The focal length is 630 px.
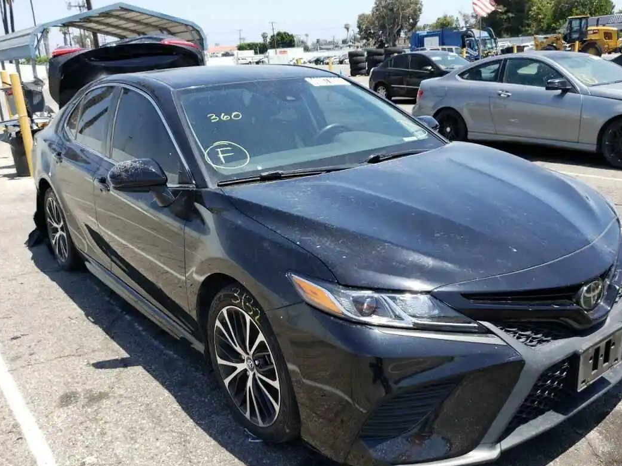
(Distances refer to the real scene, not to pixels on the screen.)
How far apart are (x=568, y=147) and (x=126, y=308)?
6383 millimetres

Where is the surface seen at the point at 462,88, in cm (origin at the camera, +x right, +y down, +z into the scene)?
(230, -220, 953)

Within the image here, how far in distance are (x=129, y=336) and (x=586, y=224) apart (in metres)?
2.83

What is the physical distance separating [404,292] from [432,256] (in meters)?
0.21

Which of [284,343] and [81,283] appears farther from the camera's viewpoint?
[81,283]

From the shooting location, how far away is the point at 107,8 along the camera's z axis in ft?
45.8

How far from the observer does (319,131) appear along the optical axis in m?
3.60

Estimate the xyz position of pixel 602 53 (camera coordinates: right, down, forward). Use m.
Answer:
(16.80, -10.36, 35.90)

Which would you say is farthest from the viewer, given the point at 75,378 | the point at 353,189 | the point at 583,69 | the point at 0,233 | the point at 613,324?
the point at 583,69

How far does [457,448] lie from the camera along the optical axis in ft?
7.18

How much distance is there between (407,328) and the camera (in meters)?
2.17

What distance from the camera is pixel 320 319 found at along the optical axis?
2.26m

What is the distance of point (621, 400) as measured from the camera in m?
2.96

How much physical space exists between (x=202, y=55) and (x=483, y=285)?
31.3 ft

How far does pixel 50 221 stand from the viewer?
17.9 ft

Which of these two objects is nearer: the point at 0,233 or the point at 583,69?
the point at 0,233

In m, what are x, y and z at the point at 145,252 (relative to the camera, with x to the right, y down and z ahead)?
(-0.91, 0.11, 3.51)

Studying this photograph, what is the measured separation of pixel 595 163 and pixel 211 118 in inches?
263

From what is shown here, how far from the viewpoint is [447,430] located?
7.15 ft

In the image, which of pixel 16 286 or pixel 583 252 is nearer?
pixel 583 252

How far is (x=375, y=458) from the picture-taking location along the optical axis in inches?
86.4

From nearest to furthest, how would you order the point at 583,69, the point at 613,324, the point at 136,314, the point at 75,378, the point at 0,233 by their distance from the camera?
the point at 613,324, the point at 75,378, the point at 136,314, the point at 0,233, the point at 583,69

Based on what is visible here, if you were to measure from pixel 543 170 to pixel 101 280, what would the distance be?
295cm
